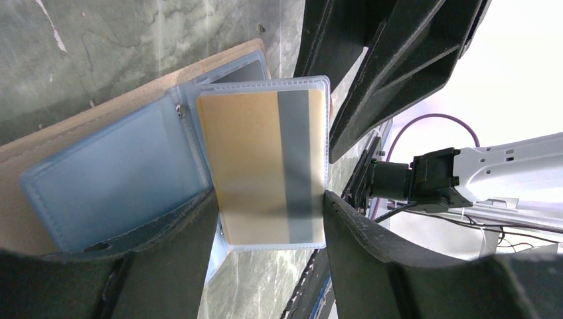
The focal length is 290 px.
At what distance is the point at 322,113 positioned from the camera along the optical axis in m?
0.118

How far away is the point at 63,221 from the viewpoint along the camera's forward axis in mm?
85

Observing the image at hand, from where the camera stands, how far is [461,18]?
4.87 inches

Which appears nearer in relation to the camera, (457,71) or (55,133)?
(55,133)

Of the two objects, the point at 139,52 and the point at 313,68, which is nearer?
the point at 139,52

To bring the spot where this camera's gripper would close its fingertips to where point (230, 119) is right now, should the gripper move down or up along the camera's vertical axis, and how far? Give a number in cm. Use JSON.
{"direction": "up", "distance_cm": 3.5}

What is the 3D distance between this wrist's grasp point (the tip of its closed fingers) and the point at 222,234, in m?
0.033

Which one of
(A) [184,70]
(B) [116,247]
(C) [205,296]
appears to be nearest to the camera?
(B) [116,247]

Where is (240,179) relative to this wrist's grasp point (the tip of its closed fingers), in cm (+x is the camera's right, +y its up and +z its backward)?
(-1.3, 0.9, 1.6)

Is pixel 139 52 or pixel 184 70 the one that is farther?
pixel 184 70

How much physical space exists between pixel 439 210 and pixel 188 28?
421 mm

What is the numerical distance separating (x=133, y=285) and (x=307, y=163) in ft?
0.273

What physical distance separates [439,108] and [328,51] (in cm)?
62.2

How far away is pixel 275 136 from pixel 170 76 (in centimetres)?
5.3

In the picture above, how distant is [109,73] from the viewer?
0.332 ft

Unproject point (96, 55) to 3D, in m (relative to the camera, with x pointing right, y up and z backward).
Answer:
(-0.063, 0.036, -0.097)

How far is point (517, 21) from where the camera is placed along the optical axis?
512 millimetres

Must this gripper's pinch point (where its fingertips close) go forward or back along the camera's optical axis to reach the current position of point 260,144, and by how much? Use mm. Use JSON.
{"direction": "back", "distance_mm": 25}

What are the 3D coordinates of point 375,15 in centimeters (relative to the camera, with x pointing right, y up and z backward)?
(5.1, 7.9, -15.5)

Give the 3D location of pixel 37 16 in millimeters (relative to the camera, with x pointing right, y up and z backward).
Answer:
(-70, 42, -82)

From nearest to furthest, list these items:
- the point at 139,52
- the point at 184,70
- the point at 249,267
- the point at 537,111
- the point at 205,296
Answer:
the point at 139,52 → the point at 184,70 → the point at 205,296 → the point at 249,267 → the point at 537,111

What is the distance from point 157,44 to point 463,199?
426 mm

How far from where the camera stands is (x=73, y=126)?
93 millimetres

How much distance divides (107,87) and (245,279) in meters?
0.146

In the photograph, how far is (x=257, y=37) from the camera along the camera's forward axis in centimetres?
17.8

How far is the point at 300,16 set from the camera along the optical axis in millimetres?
227

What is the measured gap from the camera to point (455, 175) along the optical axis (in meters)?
0.391
